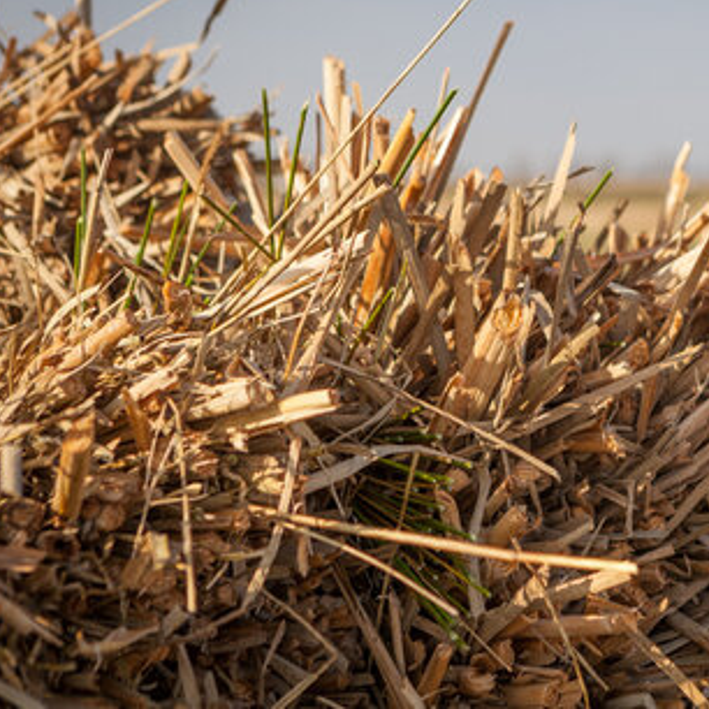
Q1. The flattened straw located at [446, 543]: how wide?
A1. 0.008 metres

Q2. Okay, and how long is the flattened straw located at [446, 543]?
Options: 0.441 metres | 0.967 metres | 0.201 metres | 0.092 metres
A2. 0.201 metres

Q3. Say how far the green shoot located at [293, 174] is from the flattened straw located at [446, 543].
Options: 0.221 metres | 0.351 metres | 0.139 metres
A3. 0.221 metres

